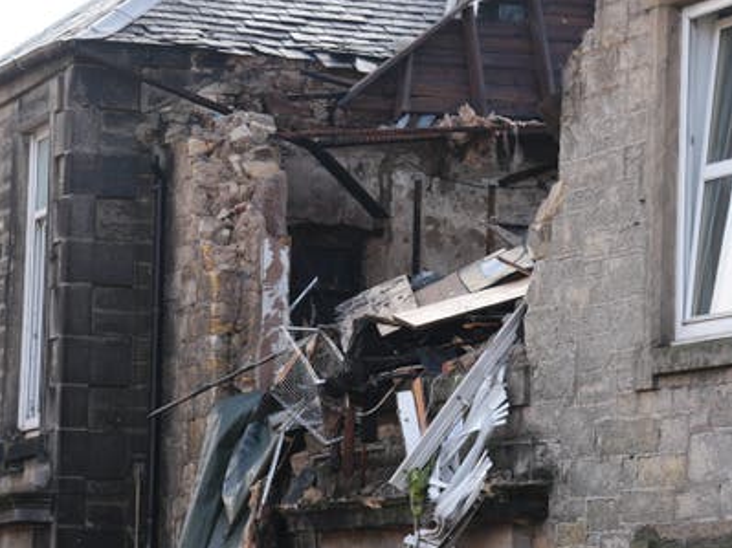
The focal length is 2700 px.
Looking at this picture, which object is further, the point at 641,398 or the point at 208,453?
the point at 208,453

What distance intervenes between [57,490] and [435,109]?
4.09 m

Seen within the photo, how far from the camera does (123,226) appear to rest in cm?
2015

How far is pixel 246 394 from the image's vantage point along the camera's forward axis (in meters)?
17.9

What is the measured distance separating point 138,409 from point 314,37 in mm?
3208

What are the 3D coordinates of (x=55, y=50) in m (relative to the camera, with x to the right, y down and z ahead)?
(-2.33, -1.68, 20.27)

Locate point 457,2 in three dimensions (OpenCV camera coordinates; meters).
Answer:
(0.74, -2.20, 21.91)

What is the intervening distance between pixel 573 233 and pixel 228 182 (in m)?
5.34

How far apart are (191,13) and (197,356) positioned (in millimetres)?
3070

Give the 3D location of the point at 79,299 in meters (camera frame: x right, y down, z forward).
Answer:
(-2.12, 0.19, 19.99)

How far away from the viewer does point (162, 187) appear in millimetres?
20031

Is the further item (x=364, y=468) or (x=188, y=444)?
(x=188, y=444)

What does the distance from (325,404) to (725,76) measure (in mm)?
4343

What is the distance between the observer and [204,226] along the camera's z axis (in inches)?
752

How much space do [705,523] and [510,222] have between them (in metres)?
7.51

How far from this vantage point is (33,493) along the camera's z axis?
19868 millimetres

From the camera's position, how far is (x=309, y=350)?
17.5 m

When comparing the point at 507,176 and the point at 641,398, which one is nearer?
the point at 641,398

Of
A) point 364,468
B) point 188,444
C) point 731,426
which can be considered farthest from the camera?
point 188,444

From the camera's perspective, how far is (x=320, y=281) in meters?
20.1

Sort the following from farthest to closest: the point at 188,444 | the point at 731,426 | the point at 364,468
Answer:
the point at 188,444, the point at 364,468, the point at 731,426

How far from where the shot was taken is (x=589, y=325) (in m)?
14.0

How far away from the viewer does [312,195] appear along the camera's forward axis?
65.6ft
